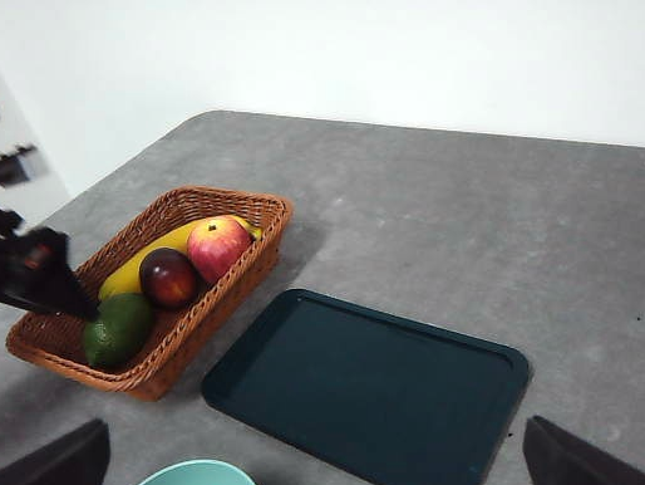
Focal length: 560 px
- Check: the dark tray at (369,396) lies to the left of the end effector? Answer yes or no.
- No
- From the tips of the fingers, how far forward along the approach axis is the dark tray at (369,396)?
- 32.2cm
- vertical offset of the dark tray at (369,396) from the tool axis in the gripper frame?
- Down: 18.3cm
